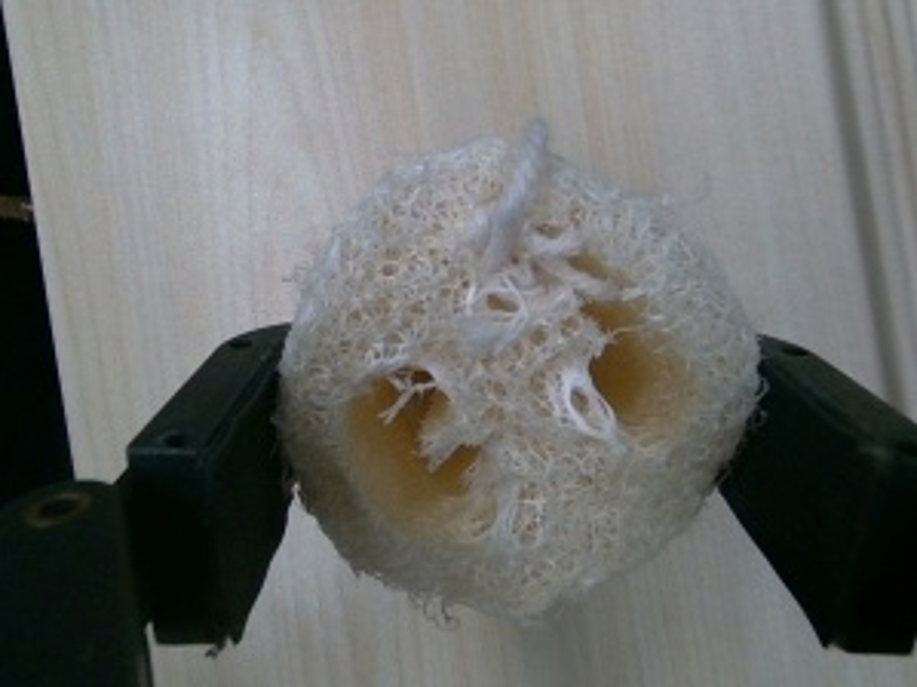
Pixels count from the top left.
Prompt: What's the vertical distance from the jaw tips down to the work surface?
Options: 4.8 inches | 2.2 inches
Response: 2.2 inches

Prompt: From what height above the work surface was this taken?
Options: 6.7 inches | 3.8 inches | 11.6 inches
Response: 6.7 inches

